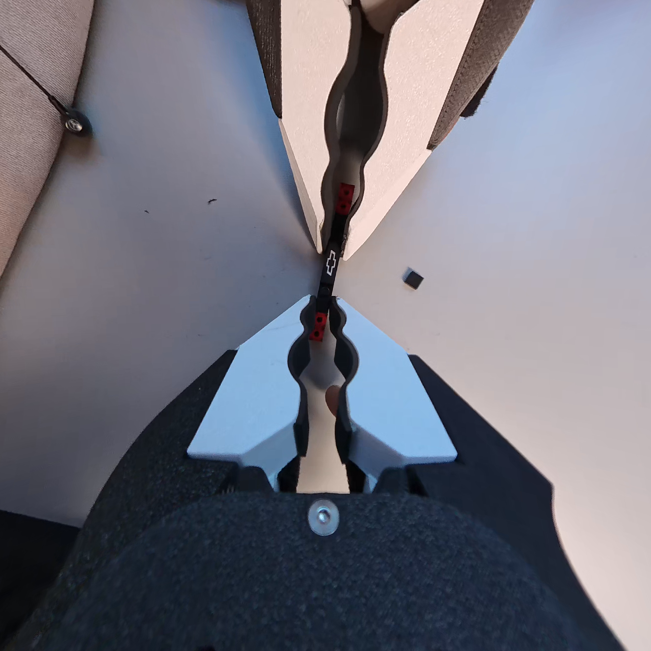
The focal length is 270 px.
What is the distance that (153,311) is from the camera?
15.9 cm

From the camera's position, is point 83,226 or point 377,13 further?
point 83,226

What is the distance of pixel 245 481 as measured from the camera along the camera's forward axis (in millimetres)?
58

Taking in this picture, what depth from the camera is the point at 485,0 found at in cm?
8.2

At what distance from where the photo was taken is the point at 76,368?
0.518 ft

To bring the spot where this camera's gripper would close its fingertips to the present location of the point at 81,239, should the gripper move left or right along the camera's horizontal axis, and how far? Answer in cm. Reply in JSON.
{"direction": "left", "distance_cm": 14.1}

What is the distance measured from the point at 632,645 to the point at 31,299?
1.332 ft

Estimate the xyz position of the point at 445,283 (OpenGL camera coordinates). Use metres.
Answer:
(0.071, 0.025, -0.161)

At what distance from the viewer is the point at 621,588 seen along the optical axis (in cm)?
16.1

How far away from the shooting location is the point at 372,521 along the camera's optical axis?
0.160 ft

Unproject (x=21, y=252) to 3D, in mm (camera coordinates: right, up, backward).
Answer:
(-175, 42, -157)

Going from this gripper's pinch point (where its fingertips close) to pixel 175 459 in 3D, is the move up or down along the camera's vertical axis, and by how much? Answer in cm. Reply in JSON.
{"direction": "down", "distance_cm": 4.5}

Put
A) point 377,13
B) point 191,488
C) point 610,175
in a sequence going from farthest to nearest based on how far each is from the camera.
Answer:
1. point 610,175
2. point 377,13
3. point 191,488

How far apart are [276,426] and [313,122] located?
11.6cm

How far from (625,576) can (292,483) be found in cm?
20.4

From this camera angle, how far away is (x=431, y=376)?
0.282ft

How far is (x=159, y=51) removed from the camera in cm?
15.8

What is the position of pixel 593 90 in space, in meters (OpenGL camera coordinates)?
(0.158, 0.139, -0.162)

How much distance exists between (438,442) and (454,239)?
0.132 m

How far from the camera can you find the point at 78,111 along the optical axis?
0.158 meters

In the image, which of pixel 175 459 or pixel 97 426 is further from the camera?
pixel 97 426

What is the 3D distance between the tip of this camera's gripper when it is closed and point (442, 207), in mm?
89

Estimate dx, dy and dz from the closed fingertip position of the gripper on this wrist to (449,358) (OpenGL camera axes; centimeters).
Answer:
(7.3, -3.4, -0.8)

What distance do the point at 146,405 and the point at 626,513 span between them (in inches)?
11.39

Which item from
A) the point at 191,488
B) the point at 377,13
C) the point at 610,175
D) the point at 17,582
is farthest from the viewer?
the point at 610,175

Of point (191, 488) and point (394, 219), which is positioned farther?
point (394, 219)

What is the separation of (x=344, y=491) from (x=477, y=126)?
228mm
